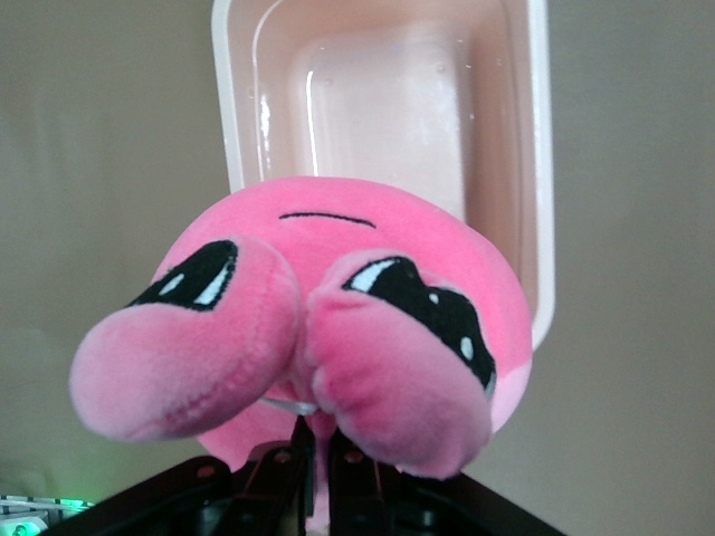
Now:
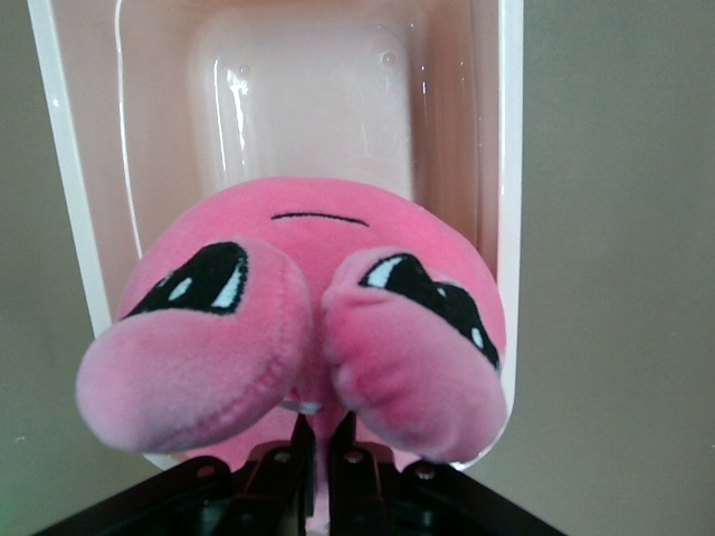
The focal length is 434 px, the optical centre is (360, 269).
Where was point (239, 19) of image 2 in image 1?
[326, 45]
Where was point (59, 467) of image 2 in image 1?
hidden
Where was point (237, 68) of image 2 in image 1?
[323, 81]
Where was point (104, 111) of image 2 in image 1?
[248, 109]
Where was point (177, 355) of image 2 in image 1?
moved
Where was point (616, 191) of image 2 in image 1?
[632, 161]
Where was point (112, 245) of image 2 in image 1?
hidden
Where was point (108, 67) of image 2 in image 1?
[249, 80]
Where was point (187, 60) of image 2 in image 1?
[288, 78]
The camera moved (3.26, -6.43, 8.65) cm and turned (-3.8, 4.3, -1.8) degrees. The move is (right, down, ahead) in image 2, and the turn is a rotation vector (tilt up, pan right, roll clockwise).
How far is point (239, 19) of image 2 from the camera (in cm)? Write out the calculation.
Match in image 1: (326, 45)
Lens distortion: small
With the camera's turn undone = (326, 45) rotated by (3.8, -4.3, 1.8) degrees = (299, 4)
Disparity in x = 299 − 239 = 60 px
Pixels from centre = 299 − 360 = -61 px
Depth = (focal length × move right − pixels from centre × move ahead) / disparity = (434 × 3.26 − (-61) × 8.65) / 60 = (1414.84 − (-527.65)) / 60 = 1942.49 / 60 = 32.4 cm
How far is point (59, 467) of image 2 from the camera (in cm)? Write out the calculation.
Match in image 1: hidden, so can't triangulate
Depth by eye ≈ 43.4 cm
